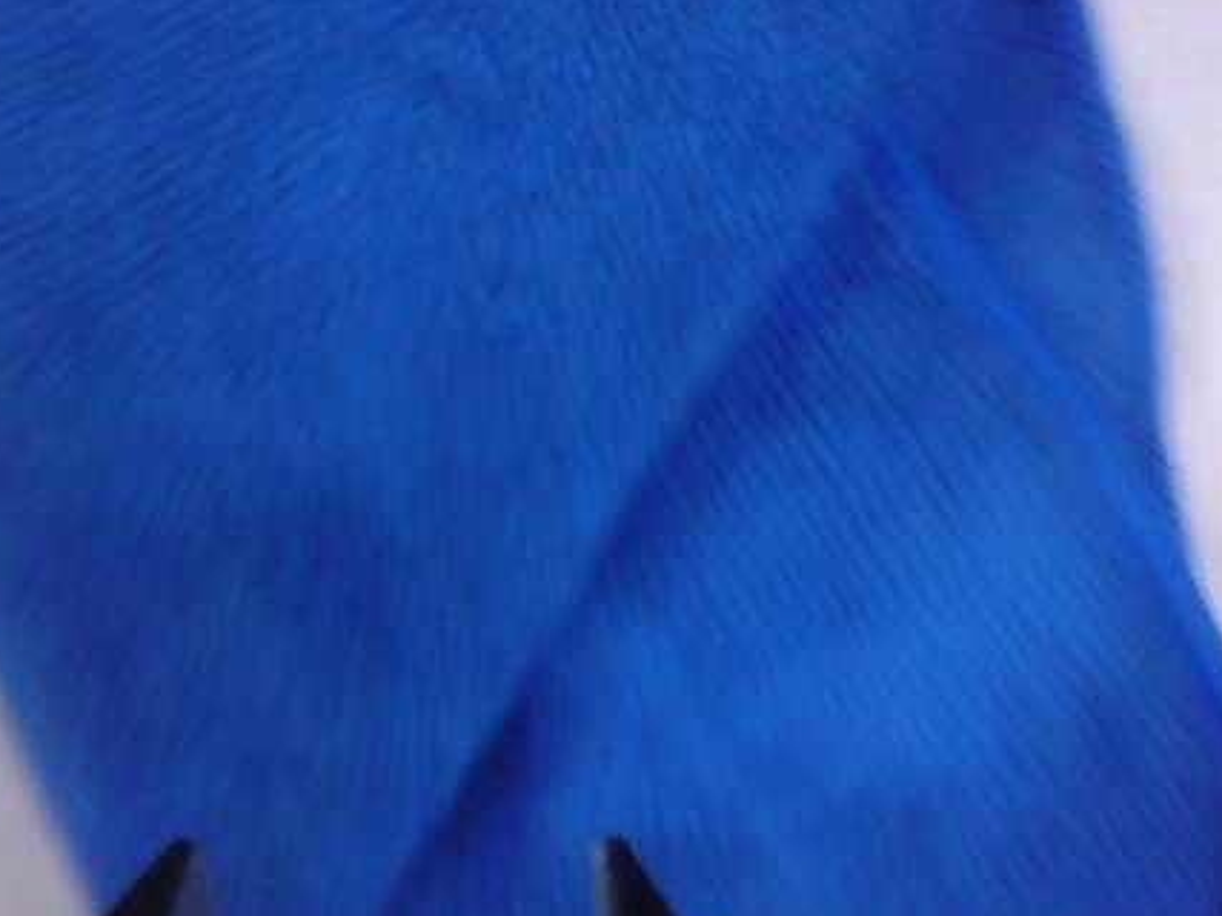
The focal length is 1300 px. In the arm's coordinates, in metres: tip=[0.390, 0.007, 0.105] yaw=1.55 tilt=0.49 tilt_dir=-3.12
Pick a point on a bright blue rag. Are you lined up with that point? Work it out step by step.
Bright blue rag: at (456, 181)
Where the gripper would land: (456, 648)
Gap right in the image ≈ -0.001 m
Gap up in the image ≈ 0.053 m
Image right, in the arm's axes = (cos(yaw), sin(yaw)) = (cos(1.55), sin(1.55)) = (0.021, 1.000)
Image up, in the arm's axes = (-sin(yaw), cos(yaw)) = (-1.000, 0.021)
Move = gap right × image right + gap up × image up = -0.001 × (0.021, 1.000) + 0.053 × (-1.000, 0.021) = (-0.053, 0.000) m
Goal = tip + move = (0.390, 0.007) + (-0.053, 0.000) = (0.337, 0.007) m
Distance to move = √((-0.053)² + 0.000²) = 0.053 m
Lined up (within 0.02 m)? 0.053 ≥ 0.02, so no
